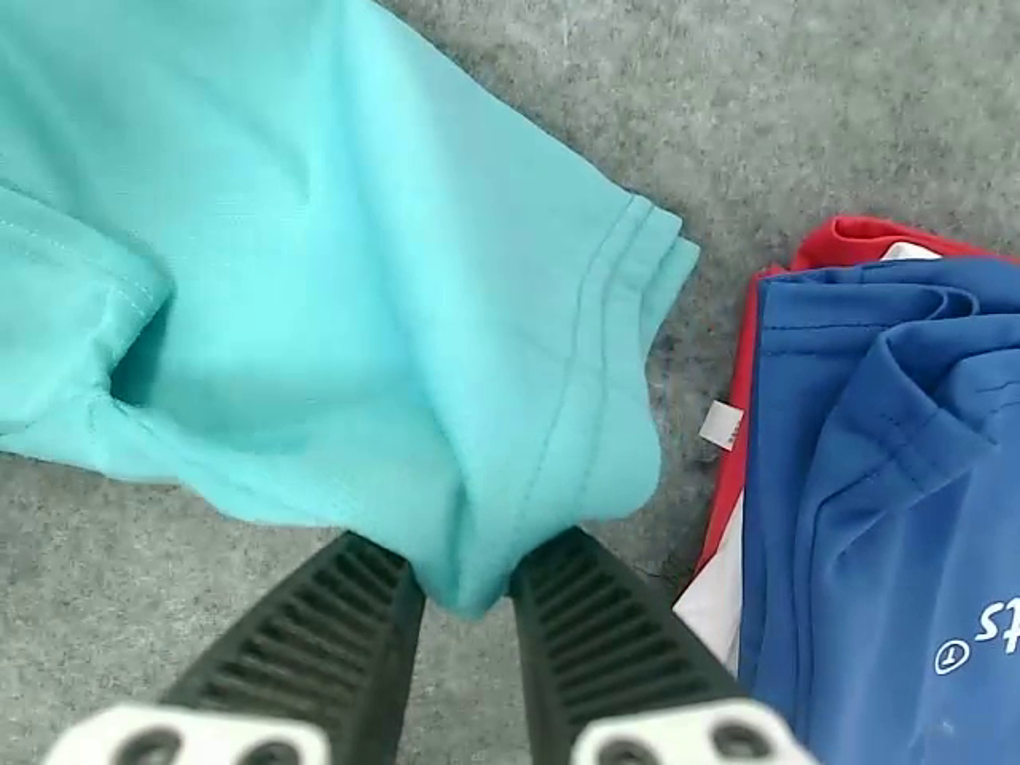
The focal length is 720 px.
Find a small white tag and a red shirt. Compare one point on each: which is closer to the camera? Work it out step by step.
Small white tag: at (721, 426), depth ≈ 25.3 cm
Red shirt: at (843, 238), depth ≈ 22.0 cm
Compare the depths: 22.0 < 25.3
Answer: red shirt
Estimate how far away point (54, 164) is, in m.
0.20
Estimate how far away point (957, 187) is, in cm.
26.3
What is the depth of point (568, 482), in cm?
12.8
